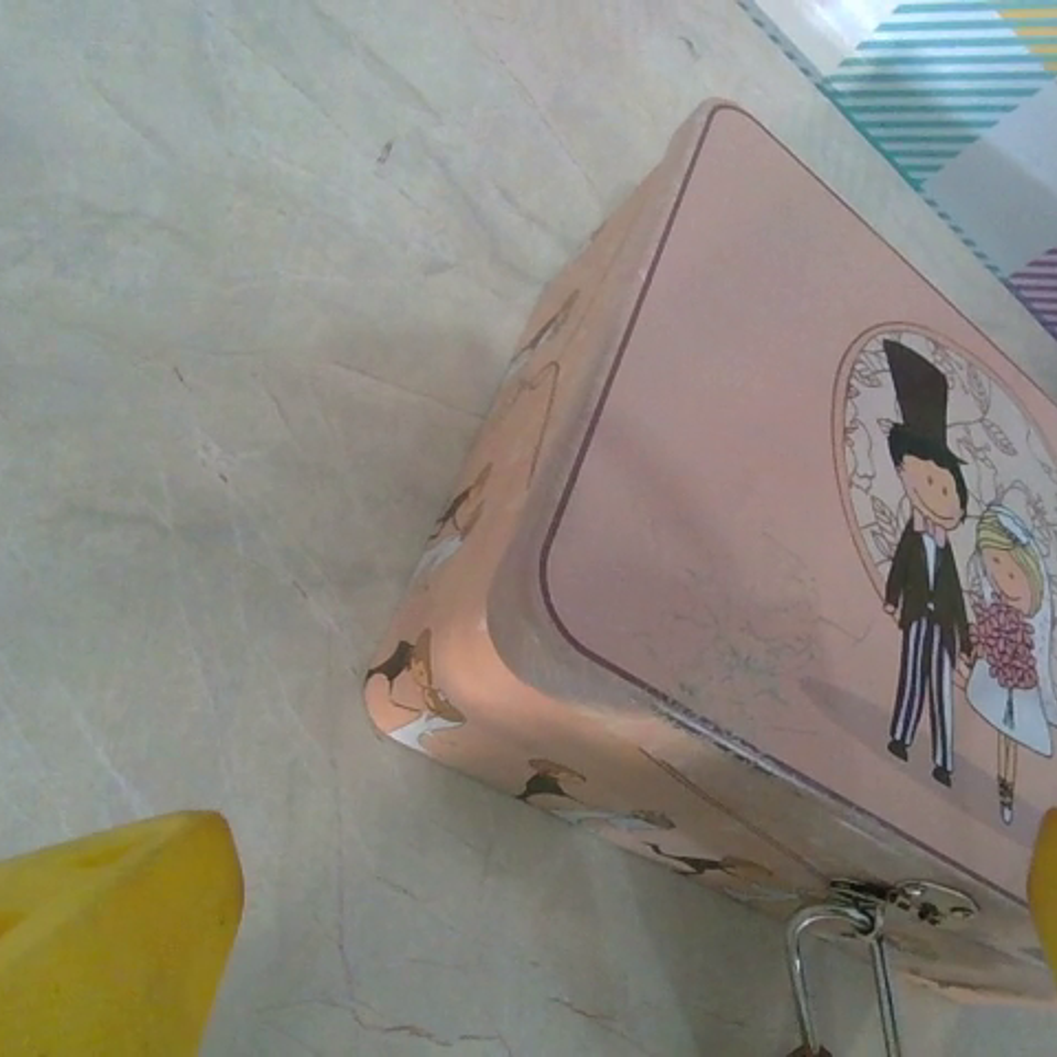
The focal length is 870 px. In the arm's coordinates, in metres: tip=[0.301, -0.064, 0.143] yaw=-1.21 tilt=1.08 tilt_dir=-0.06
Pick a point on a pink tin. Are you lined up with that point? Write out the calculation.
Pink tin: pixel (782, 600)
Spot straight below the gripper: (270, 918)
Gap right in the image ≈ 0.064 m
Gap up in the image ≈ 0.058 m
Image right, in the arm's axes = (cos(yaw), sin(yaw)) = (cos(-1.21), sin(-1.21)) = (0.353, -0.936)
Image up, in the arm's axes = (-sin(yaw), cos(yaw)) = (0.936, 0.353)
Move = gap right * image right + gap up * image up = 0.064 * (0.353, -0.936) + 0.058 * (0.936, 0.353) = (0.077, -0.039) m
Target = tip + move = (0.301, -0.064) + (0.077, -0.039) = (0.378, -0.103) m
Length of the move = sqrt(0.077^2 + (-0.039)^2) = 0.086 m
Lined up (within 0.02 m)? 0.086 >= 0.02, so no
